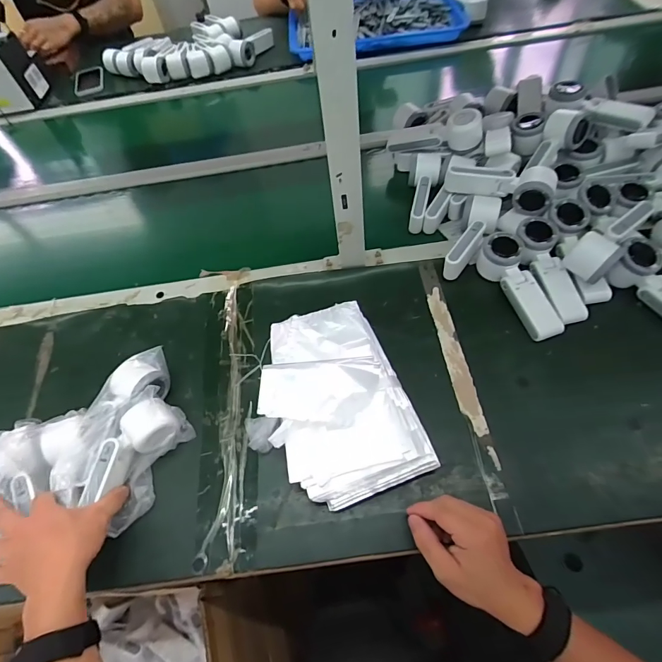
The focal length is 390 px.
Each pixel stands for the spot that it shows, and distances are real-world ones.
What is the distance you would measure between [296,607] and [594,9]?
71.14 inches

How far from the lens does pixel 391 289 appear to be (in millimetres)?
603

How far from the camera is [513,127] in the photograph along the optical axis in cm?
69.8

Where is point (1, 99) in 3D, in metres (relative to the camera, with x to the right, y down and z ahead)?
(-0.855, -0.599, 1.015)

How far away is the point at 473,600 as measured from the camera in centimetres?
37.7

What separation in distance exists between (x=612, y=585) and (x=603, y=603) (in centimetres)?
4.8

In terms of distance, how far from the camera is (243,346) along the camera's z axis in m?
0.579

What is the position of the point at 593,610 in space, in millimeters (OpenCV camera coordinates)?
(681, 727, 1017)

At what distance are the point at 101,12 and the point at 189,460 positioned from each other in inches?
56.08

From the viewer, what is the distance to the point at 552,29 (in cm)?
100.7

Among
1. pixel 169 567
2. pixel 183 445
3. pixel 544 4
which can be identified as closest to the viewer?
pixel 169 567

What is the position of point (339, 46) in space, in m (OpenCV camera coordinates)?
(0.008, -0.273, 0.376)

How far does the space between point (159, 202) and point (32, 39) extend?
52.2 cm

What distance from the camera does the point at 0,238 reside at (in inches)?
61.74

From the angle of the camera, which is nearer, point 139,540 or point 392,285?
point 139,540

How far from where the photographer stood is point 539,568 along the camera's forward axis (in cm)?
104.1

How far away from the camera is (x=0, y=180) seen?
157.4cm

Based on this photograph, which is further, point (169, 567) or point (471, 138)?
point (471, 138)

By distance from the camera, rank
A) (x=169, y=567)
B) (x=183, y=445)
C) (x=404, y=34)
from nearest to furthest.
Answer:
(x=169, y=567), (x=183, y=445), (x=404, y=34)

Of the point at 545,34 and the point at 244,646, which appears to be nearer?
the point at 244,646

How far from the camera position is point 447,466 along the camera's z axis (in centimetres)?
47.7

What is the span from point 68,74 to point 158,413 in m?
1.177

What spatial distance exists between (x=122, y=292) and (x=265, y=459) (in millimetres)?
394
